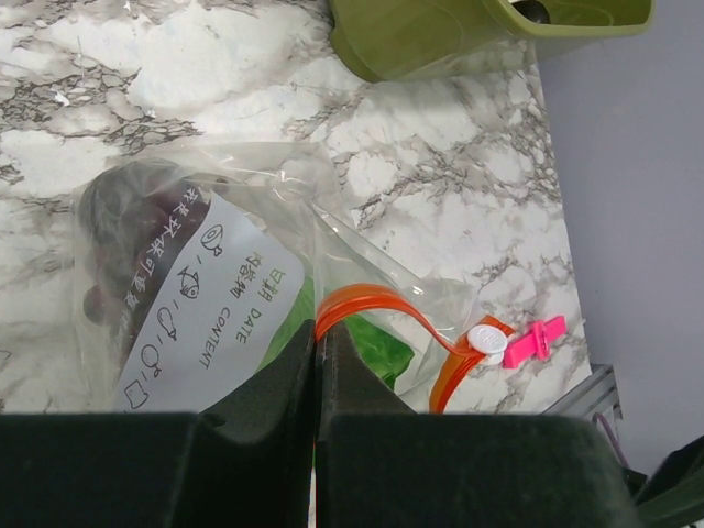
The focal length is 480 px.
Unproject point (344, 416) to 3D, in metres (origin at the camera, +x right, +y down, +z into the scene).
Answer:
(-0.001, 0.011, 0.035)

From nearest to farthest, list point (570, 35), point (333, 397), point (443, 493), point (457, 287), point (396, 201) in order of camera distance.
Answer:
point (443, 493)
point (333, 397)
point (570, 35)
point (396, 201)
point (457, 287)

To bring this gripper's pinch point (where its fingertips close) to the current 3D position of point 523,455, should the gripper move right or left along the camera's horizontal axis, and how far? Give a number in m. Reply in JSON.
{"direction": "right", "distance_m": 0.021}

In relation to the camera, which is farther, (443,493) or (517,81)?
(517,81)

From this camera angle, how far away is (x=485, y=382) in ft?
1.833

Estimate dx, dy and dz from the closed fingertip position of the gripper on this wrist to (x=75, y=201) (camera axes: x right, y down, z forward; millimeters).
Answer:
(-164, -59, 147)

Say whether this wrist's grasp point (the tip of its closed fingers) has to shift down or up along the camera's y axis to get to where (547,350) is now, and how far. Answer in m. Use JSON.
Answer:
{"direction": "down", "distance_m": 0.093}

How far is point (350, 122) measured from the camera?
1.496 ft

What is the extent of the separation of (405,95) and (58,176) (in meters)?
0.348

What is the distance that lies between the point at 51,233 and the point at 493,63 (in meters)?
0.449

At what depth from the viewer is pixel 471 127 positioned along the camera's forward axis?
1.919ft

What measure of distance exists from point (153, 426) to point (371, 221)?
43.3 cm

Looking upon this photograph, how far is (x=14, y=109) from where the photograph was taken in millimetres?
280

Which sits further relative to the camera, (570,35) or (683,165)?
(683,165)

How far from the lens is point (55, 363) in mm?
282

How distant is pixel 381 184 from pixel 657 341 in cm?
51.6

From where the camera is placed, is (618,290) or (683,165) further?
(618,290)

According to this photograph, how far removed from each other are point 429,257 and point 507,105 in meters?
0.277

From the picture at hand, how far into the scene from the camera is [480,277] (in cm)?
56.9

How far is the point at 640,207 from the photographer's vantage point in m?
0.681

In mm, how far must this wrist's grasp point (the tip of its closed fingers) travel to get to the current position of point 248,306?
33

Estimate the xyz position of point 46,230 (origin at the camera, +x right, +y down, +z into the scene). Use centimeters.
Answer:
(-18.6, -2.0, 28.5)

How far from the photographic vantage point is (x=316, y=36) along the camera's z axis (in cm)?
43.8

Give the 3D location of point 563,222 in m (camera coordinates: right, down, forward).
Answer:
(0.318, -0.062, 0.720)

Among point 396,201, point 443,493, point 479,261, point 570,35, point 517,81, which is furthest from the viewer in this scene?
point 517,81

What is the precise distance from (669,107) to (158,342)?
0.709 meters

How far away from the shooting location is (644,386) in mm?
731
